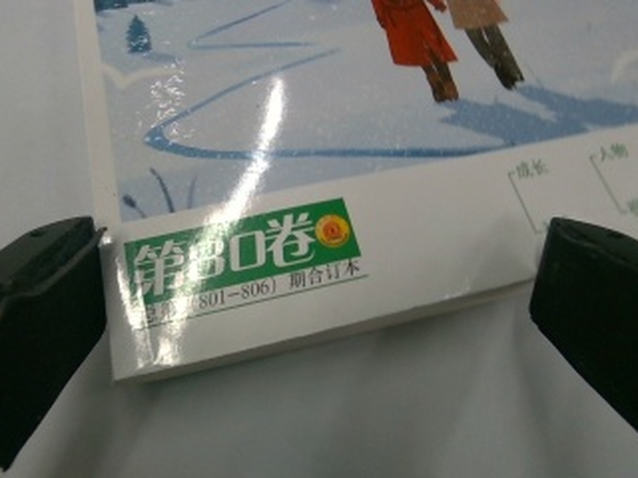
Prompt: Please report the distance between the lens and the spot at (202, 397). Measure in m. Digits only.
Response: 0.09

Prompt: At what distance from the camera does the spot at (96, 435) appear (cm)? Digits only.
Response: 9

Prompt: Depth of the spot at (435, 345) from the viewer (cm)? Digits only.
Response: 10

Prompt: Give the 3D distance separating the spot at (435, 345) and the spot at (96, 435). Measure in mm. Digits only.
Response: 78

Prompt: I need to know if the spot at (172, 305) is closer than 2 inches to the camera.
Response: nope

